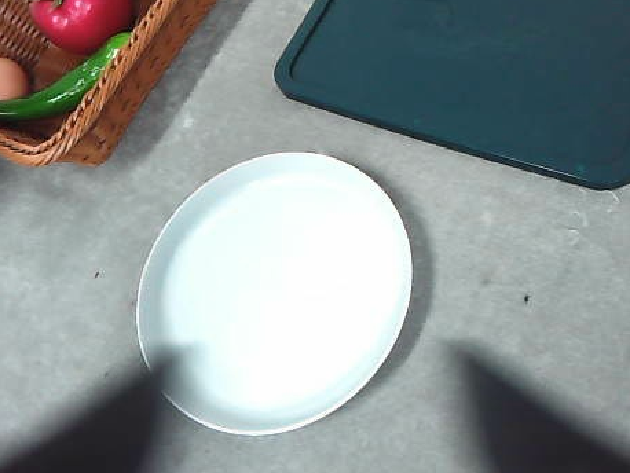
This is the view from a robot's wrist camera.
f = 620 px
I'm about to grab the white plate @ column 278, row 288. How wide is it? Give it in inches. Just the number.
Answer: 6.6
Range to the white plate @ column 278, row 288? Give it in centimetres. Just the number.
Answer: 40.6
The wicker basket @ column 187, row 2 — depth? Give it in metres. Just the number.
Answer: 0.509
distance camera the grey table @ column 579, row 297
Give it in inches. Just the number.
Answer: 13.8
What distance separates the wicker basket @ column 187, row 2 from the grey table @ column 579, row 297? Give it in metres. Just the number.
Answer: 0.371
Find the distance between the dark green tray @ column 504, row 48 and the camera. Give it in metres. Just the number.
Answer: 0.433
